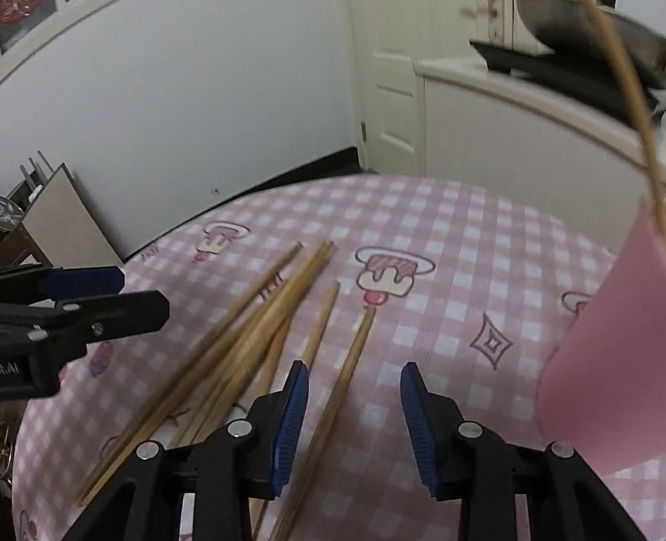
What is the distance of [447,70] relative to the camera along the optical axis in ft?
1.180

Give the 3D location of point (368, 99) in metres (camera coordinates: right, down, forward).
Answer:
(0.156, -0.821, 1.349)

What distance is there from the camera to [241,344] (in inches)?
6.96

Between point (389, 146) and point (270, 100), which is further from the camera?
point (389, 146)

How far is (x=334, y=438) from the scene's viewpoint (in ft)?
0.443

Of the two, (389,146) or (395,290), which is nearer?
(395,290)

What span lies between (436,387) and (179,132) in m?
1.437

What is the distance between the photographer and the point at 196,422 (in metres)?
0.148

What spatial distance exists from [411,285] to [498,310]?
0.056 meters

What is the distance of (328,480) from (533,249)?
19.8cm

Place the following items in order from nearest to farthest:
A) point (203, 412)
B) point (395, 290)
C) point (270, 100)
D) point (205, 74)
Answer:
point (203, 412)
point (395, 290)
point (205, 74)
point (270, 100)

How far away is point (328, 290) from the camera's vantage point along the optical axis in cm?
20.0

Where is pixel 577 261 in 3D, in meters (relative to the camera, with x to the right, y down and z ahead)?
(0.177, -0.010, 0.179)

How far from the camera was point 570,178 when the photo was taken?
27.5cm

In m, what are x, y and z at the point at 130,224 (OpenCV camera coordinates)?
(-0.980, -0.235, 1.290)

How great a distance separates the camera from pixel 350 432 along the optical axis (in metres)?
0.136

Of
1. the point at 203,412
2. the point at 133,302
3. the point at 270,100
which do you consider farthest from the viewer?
the point at 270,100

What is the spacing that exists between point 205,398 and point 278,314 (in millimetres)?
67

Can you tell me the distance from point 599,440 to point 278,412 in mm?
121

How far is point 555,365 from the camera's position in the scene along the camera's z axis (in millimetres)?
118

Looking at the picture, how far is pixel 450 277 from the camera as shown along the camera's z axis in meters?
0.189

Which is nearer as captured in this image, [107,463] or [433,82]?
[107,463]

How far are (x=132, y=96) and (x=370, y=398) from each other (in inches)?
56.39
